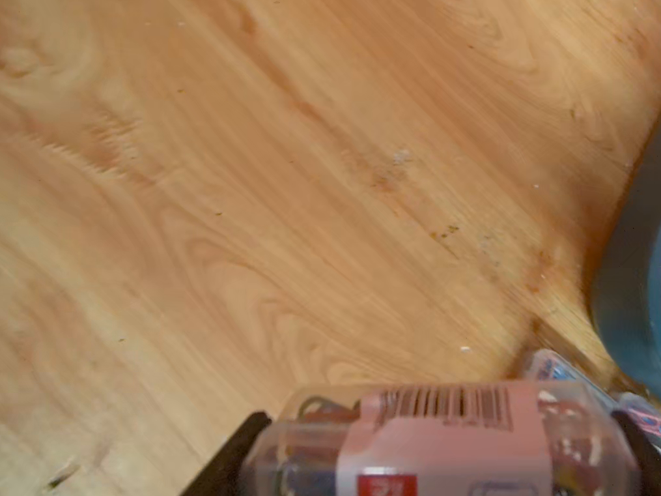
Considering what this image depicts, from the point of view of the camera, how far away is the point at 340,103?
0.806 feet

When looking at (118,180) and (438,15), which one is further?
(438,15)

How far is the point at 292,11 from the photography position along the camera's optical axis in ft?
0.819

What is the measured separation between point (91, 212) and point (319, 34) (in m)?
0.139

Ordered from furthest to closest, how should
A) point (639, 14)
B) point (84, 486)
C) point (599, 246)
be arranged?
point (639, 14), point (599, 246), point (84, 486)

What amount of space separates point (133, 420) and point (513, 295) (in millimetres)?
188

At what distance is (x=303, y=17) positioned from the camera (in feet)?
0.819

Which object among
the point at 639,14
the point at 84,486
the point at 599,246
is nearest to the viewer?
the point at 84,486

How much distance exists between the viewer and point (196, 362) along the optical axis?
0.227m

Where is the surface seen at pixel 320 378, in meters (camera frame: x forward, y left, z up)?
(0.229, 0.002, -0.058)

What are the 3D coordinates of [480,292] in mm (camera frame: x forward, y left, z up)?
(238, -84, -24)

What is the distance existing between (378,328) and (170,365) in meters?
0.094

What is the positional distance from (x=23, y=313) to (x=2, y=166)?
0.203 ft

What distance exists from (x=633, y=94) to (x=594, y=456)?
292 mm

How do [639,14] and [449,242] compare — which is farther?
[639,14]

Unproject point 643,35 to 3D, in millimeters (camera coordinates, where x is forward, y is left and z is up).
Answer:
(266, -229, 146)

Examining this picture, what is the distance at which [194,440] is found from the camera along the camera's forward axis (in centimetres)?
22.3

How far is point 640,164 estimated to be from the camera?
0.247 meters

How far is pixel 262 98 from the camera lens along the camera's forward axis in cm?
24.3

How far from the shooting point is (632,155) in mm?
253

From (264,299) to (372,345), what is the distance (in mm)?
57

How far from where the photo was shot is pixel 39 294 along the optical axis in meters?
0.228

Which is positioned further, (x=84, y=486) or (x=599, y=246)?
(x=599, y=246)
